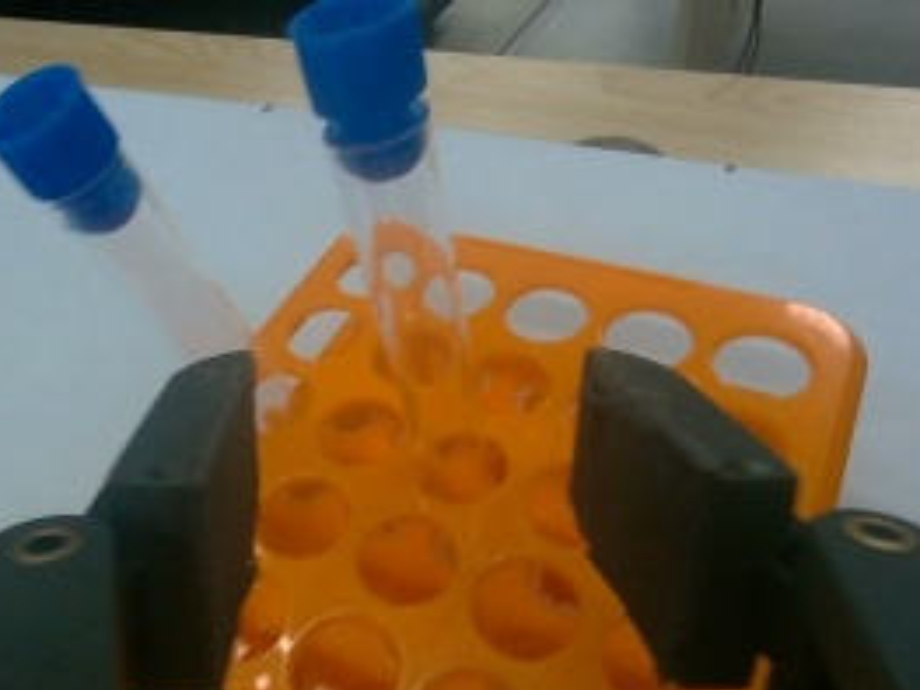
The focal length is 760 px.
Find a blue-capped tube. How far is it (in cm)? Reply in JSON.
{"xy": [47, 131], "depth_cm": 9.9}
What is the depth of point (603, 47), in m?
1.731
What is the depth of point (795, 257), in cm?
23.5
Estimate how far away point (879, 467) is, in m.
0.186
